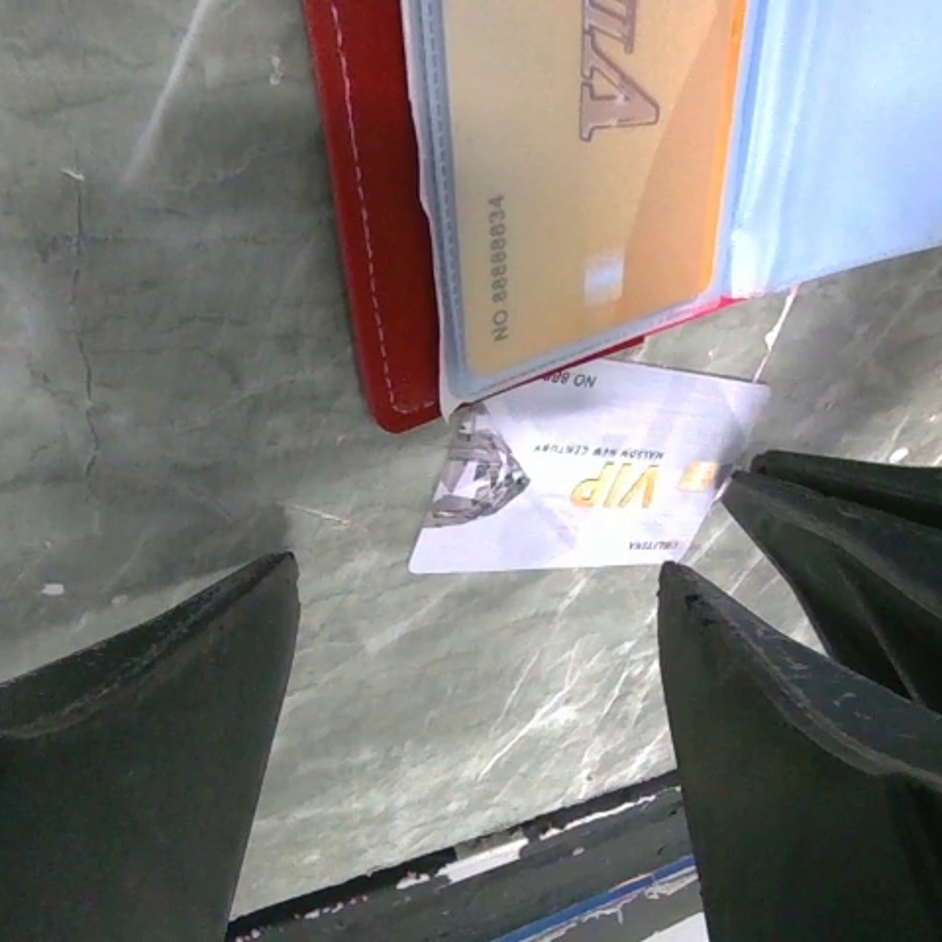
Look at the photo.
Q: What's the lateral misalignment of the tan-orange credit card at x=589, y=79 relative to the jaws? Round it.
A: Right: 2 centimetres.
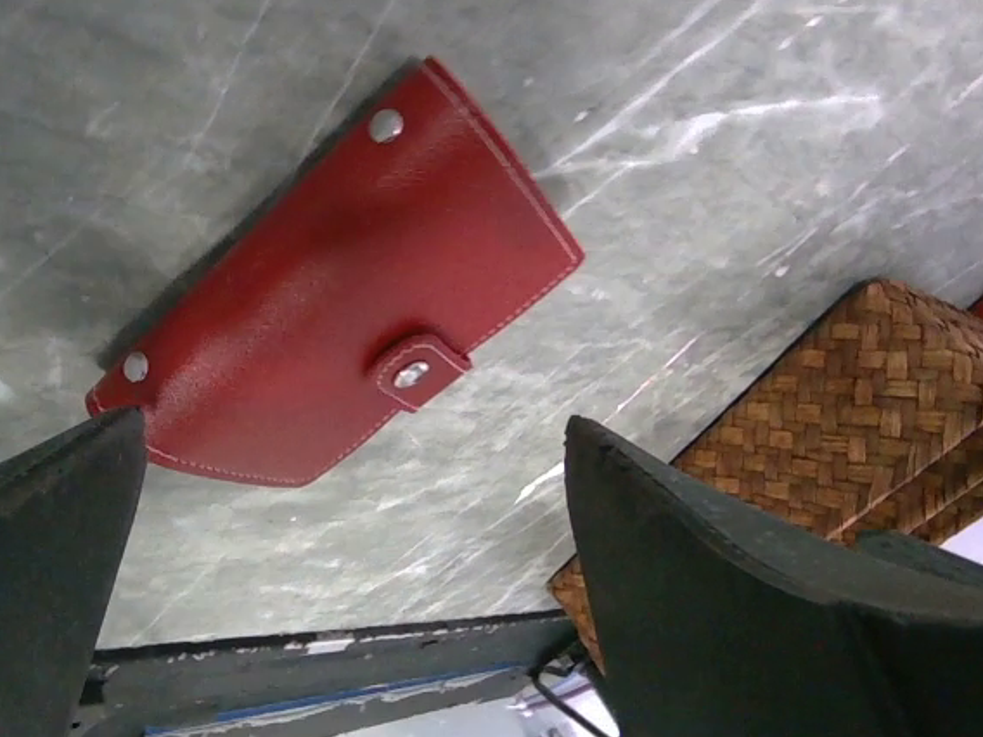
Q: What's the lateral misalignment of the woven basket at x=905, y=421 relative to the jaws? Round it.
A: Right: 23 centimetres.
